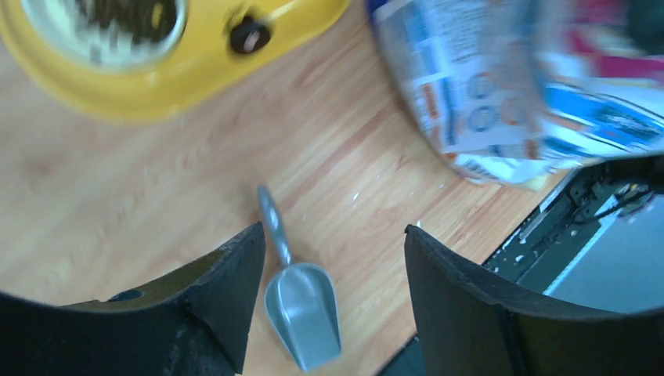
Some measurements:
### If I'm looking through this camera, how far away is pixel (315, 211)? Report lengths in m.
Approx. 0.426 m

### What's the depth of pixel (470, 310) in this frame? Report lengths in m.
Approx. 0.077 m

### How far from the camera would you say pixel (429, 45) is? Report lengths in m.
Approx. 0.313 m

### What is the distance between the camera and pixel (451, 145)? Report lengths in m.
Approx. 0.354 m

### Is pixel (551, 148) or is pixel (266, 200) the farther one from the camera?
Pixel (266, 200)

